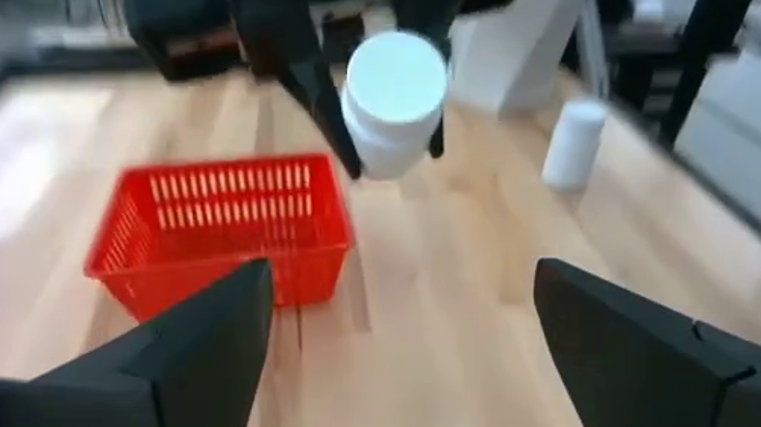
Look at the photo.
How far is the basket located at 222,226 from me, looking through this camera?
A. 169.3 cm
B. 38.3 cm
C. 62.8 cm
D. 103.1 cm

B

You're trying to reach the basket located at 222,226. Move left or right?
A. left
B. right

A

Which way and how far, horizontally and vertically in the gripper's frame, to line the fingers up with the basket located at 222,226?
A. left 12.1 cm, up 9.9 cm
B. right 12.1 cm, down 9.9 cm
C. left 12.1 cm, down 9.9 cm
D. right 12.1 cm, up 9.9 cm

C

